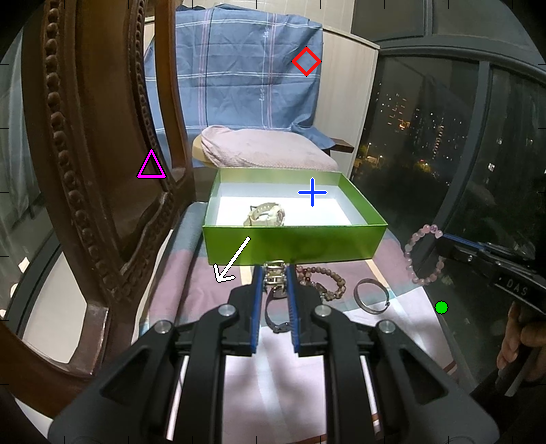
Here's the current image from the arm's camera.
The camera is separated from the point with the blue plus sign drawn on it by 0.47 meters.
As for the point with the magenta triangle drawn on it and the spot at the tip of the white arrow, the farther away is the spot at the tip of the white arrow.
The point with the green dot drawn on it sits 0.67 meters from the camera.
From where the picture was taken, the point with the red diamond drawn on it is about 0.86 meters away.
